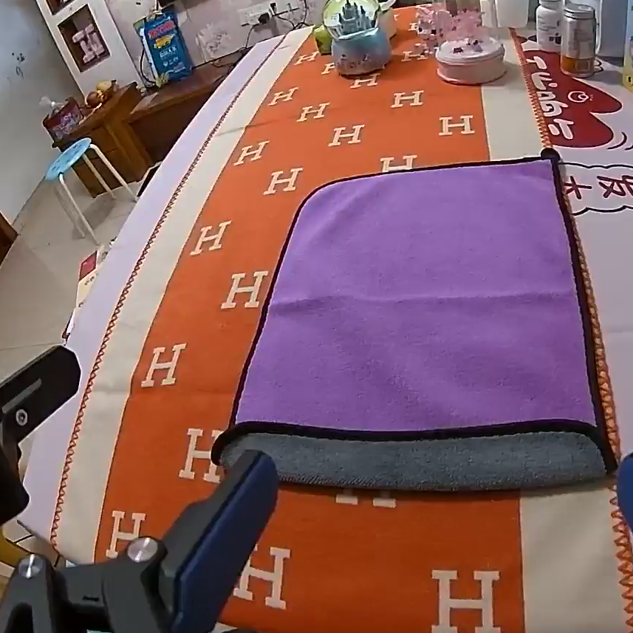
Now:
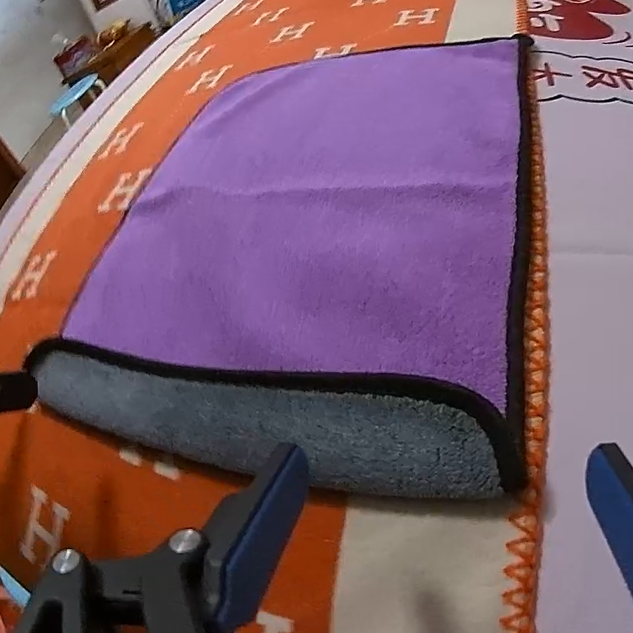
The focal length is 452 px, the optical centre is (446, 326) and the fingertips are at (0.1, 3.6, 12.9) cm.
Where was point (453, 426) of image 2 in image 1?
[578, 442]
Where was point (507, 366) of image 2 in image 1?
[594, 406]
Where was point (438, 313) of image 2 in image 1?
[552, 380]
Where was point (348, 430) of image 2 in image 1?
[520, 453]
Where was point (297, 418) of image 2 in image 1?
[488, 452]
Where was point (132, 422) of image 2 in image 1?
[356, 474]
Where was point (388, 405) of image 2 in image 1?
[541, 436]
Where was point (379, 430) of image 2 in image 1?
[538, 451]
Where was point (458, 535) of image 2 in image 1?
[585, 500]
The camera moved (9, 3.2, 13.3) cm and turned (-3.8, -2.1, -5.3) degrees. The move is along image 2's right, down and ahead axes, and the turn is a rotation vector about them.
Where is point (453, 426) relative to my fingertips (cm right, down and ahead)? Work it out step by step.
In image 1: (578, 442)
Lens distortion: too large to triangulate
Depth by eye ≈ 15.6 cm
Right of the camera = (x - centre x) × depth / focal length = (453 - 446) × 15.6 / 452 = 0.2 cm
Down from the camera = (y - centre y) × depth / focal length = (426 - 326) × 15.6 / 452 = 3.5 cm
From the fingertips = (right, down, depth) - fingertips = (0.2, 3.5, 15.6) - (0.1, 3.6, 12.9) = (0.1, -0.1, 2.7) cm
Between the fingers? no
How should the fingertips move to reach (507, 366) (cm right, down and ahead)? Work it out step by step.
In image 1: (594, 406)
Lens distortion: too large to triangulate
Depth by eye ≈ 18.2 cm
Right of the camera = (x - centre x) × depth / focal length = (507 - 446) × 18.2 / 452 = 2.5 cm
Down from the camera = (y - centre y) × depth / focal length = (366 - 326) × 18.2 / 452 = 1.6 cm
From the fingertips = (right, down, depth) - fingertips = (2.5, 1.6, 18.2) - (0.1, 3.6, 12.9) = (2.4, -2.0, 5.3) cm
Between the fingers? no
